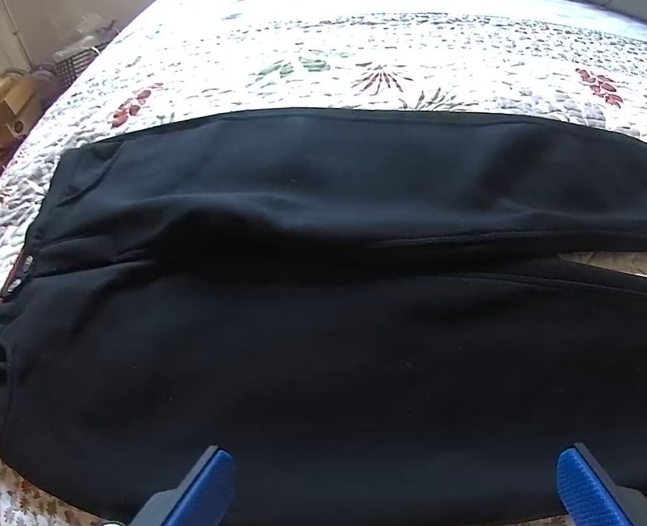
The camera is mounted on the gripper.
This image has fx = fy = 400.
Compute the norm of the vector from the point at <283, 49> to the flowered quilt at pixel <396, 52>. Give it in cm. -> 15.8 centimeters or so.
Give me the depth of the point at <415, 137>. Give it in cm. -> Somewhere near 33.1 centimeters.
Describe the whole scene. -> A pair of black pants is laid out flat on a light quilt with a red and green floral pattern. Two blue-padded gripper fingers reach in from the bottom edge. In the upper left background there is a dark basket and some yellowish-brown items beside the bed.
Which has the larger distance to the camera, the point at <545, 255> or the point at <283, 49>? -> The point at <283, 49>, I'd say.
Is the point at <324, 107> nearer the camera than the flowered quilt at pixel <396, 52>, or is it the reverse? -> Pretty sure it's the point at <324, 107>.
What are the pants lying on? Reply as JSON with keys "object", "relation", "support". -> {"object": "black pants", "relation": "on", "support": "floral quilt"}
